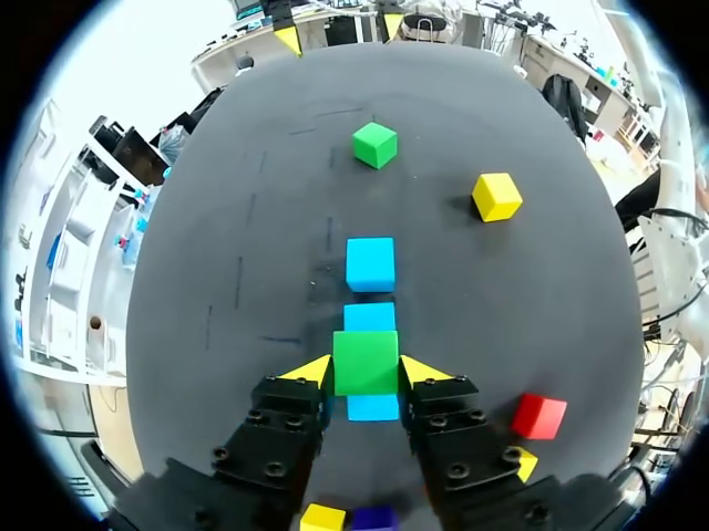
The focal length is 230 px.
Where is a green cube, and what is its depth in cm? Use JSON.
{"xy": [366, 356], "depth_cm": 9.6}
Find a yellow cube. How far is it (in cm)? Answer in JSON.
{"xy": [495, 194], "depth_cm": 15.5}
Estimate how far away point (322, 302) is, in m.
0.172
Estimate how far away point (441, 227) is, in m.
0.183
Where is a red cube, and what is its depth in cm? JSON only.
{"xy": [540, 414], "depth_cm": 10.2}
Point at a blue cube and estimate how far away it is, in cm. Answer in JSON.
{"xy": [370, 273], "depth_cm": 14.5}
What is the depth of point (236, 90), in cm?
33.7
